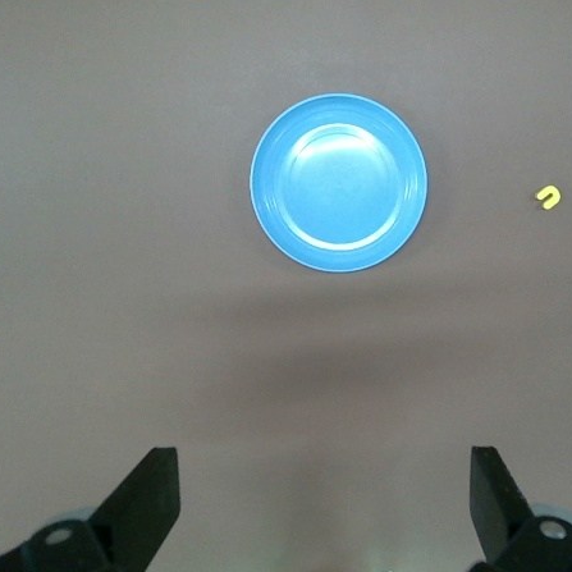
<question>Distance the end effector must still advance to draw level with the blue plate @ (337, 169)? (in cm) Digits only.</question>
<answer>42.1</answer>
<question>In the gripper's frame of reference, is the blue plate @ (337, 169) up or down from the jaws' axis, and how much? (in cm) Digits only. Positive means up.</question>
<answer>14.2</answer>
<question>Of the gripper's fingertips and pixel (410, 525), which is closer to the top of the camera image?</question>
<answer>the gripper's fingertips</answer>
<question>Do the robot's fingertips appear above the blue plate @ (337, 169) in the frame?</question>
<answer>no</answer>
